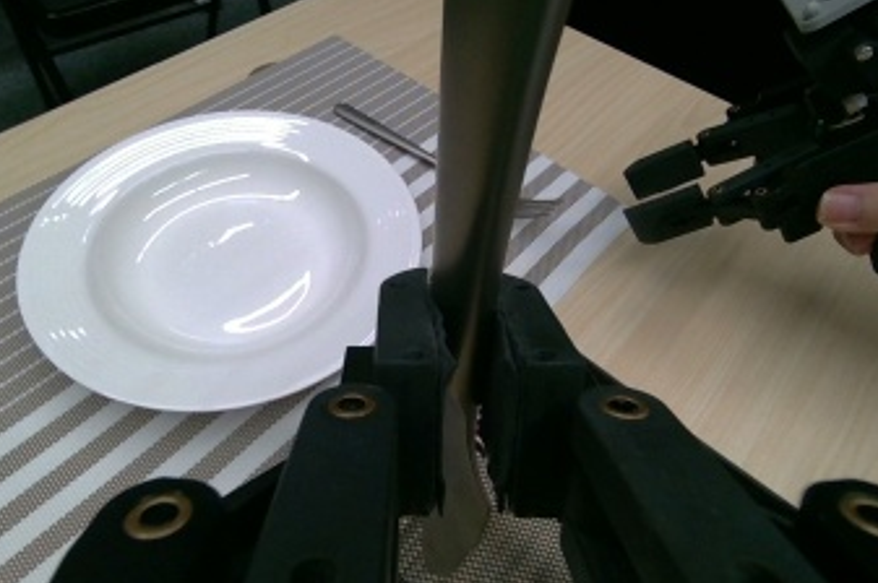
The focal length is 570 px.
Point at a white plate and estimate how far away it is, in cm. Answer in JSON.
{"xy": [220, 240], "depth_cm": 33.9}
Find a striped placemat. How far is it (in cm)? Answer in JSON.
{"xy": [1, 454], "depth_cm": 26.6}
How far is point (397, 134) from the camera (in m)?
0.414
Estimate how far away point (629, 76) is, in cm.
48.3
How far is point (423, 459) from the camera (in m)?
0.080
